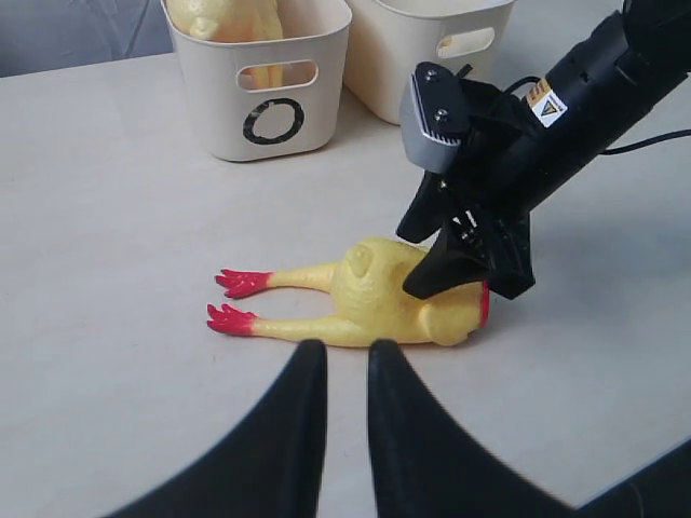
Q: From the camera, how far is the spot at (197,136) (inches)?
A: Approximately 24.1 in
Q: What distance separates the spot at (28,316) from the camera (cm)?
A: Approximately 43.5 cm
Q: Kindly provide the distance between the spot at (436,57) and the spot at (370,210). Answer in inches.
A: Approximately 7.7 in
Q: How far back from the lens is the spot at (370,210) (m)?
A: Approximately 0.552 m
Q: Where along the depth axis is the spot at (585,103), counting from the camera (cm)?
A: Approximately 30.5 cm
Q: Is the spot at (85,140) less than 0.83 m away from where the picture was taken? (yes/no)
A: Yes
